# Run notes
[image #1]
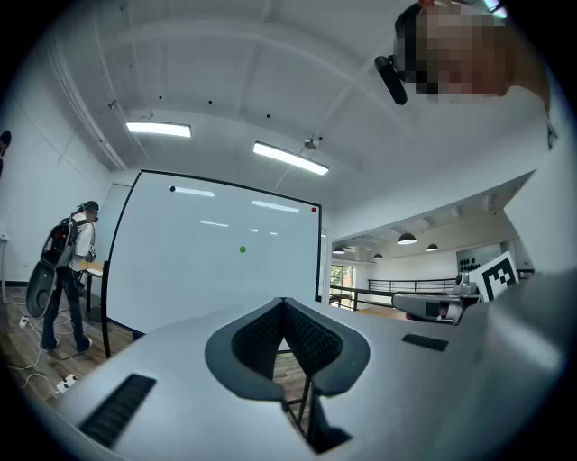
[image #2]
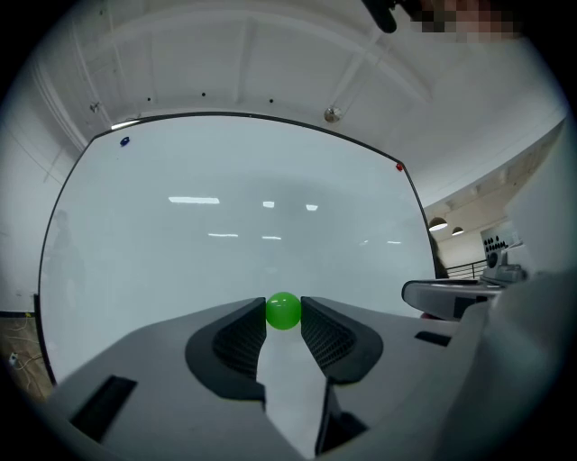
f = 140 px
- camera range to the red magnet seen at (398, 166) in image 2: 1.2 ft
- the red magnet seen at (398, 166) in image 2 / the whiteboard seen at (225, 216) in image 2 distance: 1.8 ft
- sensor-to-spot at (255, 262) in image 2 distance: 0.6 ft
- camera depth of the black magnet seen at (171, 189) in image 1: 1.9 ft
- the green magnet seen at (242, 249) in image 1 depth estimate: 2.1 ft
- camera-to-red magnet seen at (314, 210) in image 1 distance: 2.8 ft
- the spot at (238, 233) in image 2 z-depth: 0.6 ft
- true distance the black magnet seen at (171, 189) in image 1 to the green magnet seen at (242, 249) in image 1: 1.7 ft
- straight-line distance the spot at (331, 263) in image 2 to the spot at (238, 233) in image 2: 0.5 ft
